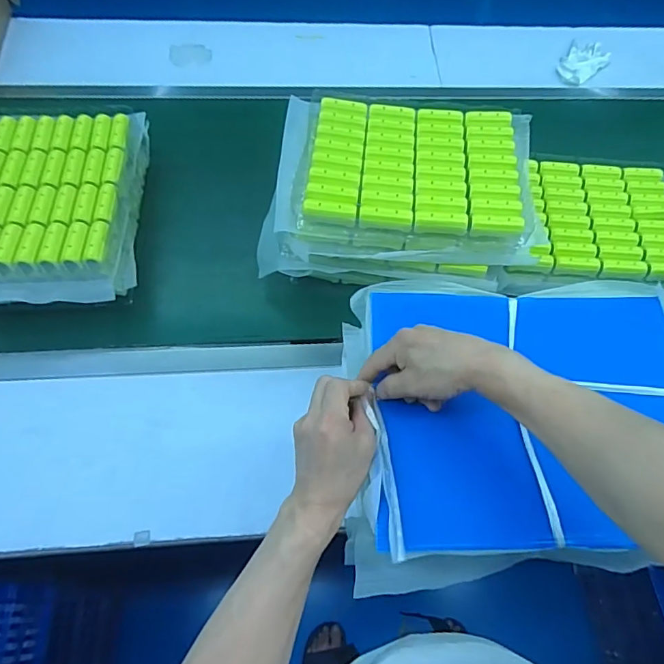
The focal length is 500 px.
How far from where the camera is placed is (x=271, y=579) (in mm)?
418

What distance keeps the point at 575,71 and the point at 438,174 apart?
2.328 ft

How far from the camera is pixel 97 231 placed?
0.806m

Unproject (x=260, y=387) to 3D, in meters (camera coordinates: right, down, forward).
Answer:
(-0.108, 0.085, 0.788)

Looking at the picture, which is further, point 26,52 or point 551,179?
point 26,52

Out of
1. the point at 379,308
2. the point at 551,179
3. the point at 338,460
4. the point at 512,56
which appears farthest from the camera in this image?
the point at 512,56

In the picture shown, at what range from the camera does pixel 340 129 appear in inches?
30.90

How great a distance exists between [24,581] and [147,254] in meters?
0.604

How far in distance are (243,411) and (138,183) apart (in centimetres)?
47.5

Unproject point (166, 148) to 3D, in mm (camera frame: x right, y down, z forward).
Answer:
(-321, -364, 1007)

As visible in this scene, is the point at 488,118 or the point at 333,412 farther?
the point at 488,118

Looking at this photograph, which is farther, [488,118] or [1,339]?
[1,339]

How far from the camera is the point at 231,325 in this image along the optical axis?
906 millimetres

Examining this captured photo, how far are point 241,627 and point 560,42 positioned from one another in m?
1.448

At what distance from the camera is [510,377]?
39.1 cm

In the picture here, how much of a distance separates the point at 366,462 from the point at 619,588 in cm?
101.6

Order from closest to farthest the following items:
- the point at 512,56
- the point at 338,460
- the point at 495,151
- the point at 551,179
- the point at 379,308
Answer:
the point at 338,460 → the point at 379,308 → the point at 495,151 → the point at 551,179 → the point at 512,56

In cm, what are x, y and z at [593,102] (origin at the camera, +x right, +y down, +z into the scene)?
(54.4, -47.7, 97.2)

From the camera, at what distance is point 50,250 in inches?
31.10

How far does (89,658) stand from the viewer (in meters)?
1.140

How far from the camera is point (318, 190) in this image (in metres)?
0.720

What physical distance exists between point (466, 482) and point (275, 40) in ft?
3.851

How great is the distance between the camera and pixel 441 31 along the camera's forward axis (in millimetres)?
1261
